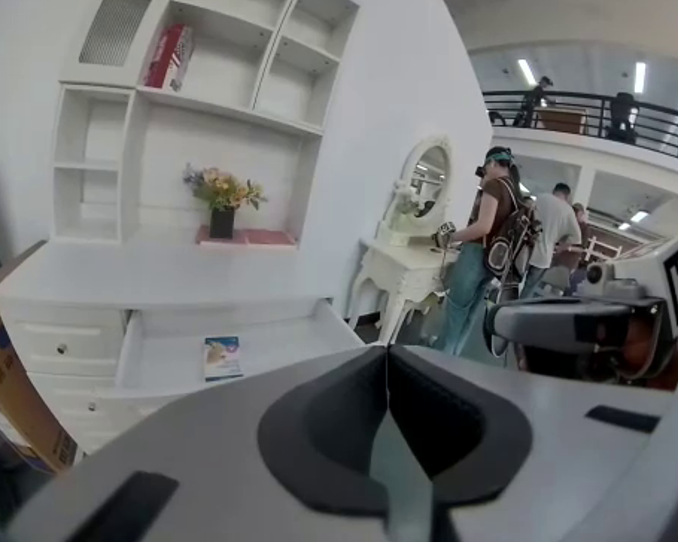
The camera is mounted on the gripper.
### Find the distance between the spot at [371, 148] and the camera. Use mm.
Along the camera's viewing axis, the spot at [371, 148] is 1205 mm out.

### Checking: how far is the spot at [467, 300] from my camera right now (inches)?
From the lens, the spot at [467, 300] is about 45 in away.

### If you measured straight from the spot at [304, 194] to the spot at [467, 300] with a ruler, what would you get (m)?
The direct distance between the spot at [304, 194] and the spot at [467, 300] works out to 1.03 m.

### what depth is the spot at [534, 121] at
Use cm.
Along the camera's viewing axis, the spot at [534, 121] is 254 cm out.

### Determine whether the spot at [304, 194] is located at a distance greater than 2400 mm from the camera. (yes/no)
No.

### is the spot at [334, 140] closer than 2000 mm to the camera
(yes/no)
Yes.

